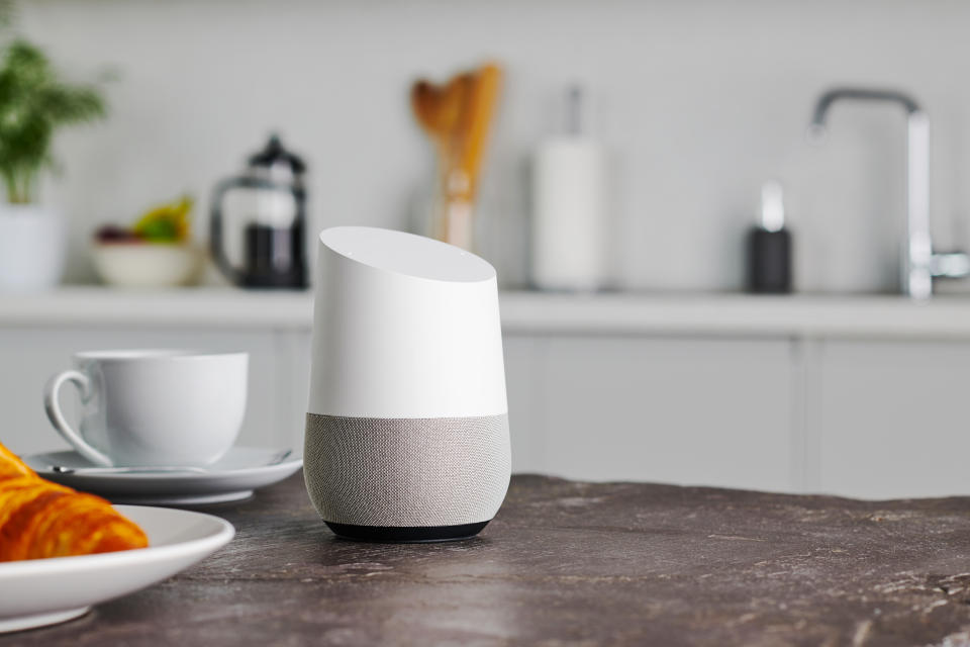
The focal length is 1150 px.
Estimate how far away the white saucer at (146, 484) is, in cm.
80.1
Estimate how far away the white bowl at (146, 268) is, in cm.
249.4
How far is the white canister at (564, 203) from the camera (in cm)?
246.1
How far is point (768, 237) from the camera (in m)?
2.451
